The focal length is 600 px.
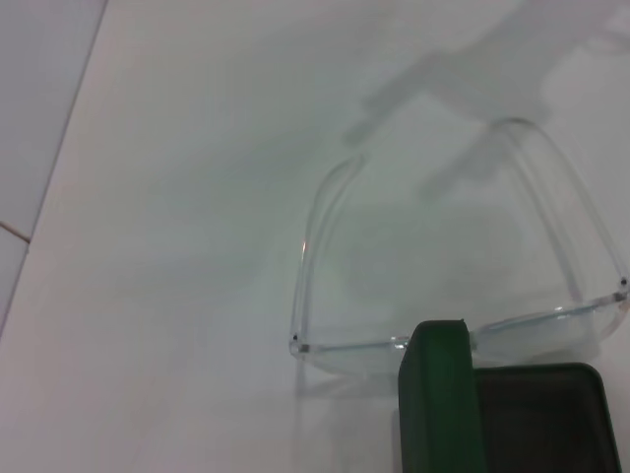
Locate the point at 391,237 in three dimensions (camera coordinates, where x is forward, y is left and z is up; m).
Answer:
(0.340, -0.047, 0.001)

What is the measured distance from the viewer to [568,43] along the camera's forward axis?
13.98 inches

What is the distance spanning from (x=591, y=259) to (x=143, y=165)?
1.025ft

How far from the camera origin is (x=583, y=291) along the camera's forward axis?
28.7 cm

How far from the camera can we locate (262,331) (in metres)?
0.345

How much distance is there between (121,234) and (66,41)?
0.191 meters

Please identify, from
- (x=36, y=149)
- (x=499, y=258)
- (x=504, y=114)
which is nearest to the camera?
(x=499, y=258)

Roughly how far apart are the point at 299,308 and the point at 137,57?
30.0cm

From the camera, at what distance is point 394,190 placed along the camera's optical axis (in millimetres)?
355

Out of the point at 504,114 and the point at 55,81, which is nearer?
the point at 504,114

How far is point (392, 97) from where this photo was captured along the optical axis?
0.389 metres

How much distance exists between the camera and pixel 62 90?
1.622 feet

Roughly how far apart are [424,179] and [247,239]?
0.381ft

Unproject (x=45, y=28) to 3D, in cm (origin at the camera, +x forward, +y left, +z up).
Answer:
(48.2, 20.9, 16.8)

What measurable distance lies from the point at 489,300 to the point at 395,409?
0.236 feet

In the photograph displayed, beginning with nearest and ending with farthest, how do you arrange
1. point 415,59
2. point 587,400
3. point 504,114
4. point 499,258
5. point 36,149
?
point 587,400 < point 499,258 < point 504,114 < point 415,59 < point 36,149

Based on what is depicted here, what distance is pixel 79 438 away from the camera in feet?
1.179

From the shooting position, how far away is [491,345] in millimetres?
291

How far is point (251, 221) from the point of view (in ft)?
1.266

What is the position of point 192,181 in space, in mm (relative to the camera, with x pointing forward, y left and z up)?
(423, 82, 41)

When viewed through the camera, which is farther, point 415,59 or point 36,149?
point 36,149

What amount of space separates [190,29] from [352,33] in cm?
15.6

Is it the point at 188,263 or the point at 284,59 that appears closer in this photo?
the point at 188,263
